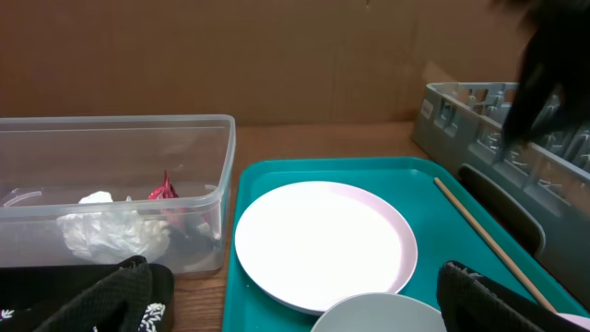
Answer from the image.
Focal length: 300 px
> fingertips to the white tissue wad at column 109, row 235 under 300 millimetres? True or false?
True.
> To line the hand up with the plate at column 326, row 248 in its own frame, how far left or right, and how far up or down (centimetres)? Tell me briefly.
Move 3.3 centimetres right and 14.4 centimetres down.
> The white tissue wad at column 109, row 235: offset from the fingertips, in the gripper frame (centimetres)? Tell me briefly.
Go 15.3 centimetres left, 8.5 centimetres down and 12.3 centimetres forward.
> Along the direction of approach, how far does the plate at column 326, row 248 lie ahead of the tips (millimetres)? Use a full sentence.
Along the tool axis, the plate at column 326, row 248 sits beyond the tool tip by 176 millimetres.
